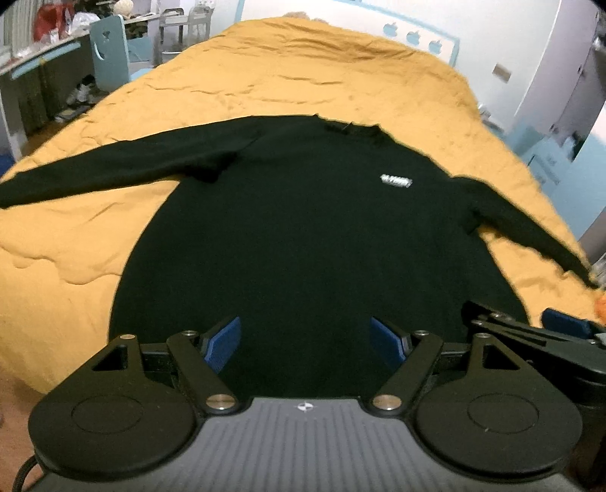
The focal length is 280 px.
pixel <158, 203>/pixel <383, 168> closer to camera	Pixel <158, 203>.
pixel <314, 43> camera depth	137.2 cm.
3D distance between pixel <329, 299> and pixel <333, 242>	10.2 cm.
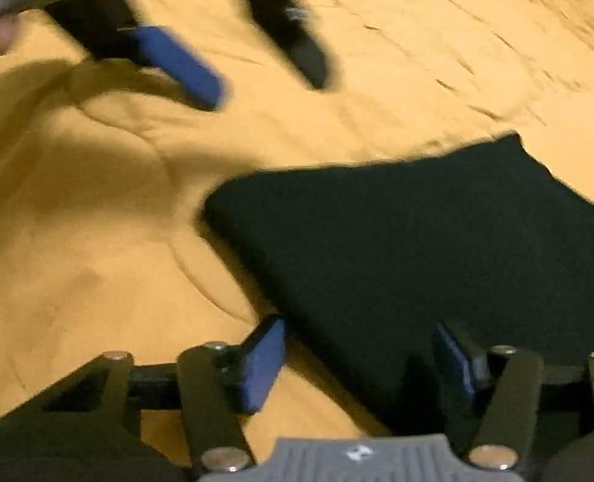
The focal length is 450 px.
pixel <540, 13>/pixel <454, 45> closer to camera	Pixel <454, 45>.
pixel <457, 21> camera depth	62.2 cm.
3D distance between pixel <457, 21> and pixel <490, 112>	29.2 cm.
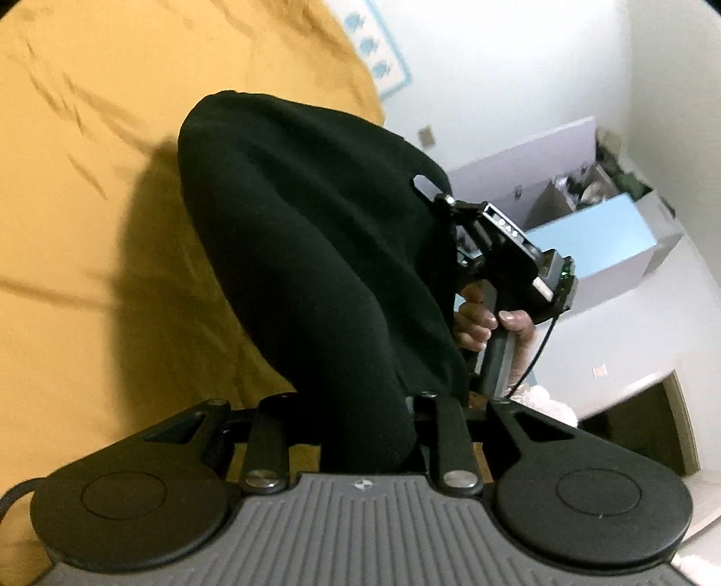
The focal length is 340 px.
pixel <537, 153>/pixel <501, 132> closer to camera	Pixel <537, 153>.
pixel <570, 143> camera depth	180.2 cm.
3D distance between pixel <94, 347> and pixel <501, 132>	273.2 cm.
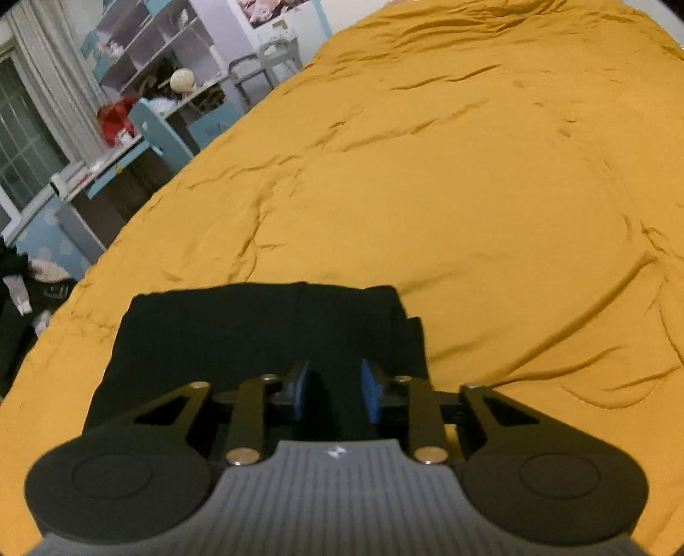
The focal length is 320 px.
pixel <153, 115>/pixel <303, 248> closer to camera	Pixel <303, 248>.
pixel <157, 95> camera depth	194.6 cm.
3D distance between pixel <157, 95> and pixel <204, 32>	84.4 cm.
